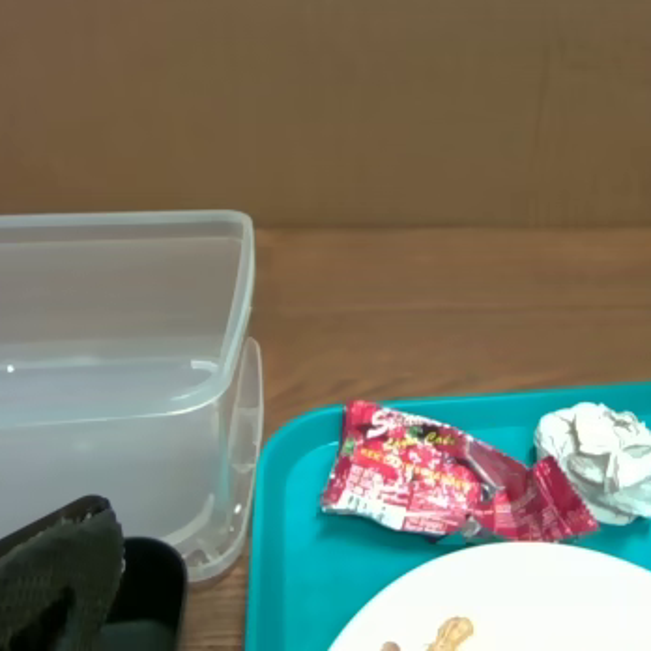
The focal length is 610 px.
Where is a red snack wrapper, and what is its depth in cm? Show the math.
Position in the image: (419, 479)
Edge pixels: (337, 454), (594, 519)
Size in pixels = sqrt((594 - 337)^2 + (519 - 454)^2) = 265 px
True size: about 12.6 cm
Depth = focal length * true size / size in pixels = 610 * 12.6 / 265 = 29.0 cm
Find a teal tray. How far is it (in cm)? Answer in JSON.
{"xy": [328, 558], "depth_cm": 28.2}
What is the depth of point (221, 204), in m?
0.60
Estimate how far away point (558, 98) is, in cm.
57.5
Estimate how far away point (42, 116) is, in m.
0.55
